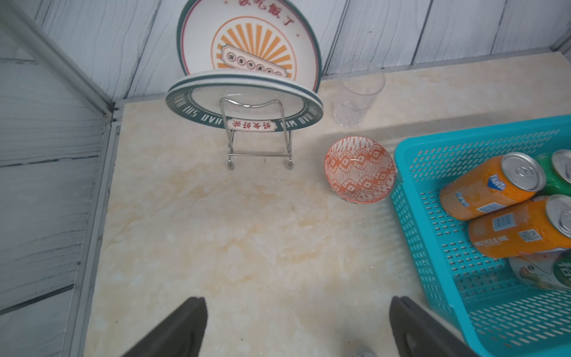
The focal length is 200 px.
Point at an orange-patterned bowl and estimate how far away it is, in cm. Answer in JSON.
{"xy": [359, 164], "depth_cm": 36.8}
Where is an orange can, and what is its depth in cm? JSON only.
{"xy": [506, 180], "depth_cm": 25.5}
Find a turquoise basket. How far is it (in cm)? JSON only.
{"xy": [512, 319], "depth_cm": 26.1}
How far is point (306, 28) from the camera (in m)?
0.243
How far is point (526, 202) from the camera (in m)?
0.259
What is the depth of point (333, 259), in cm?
32.1
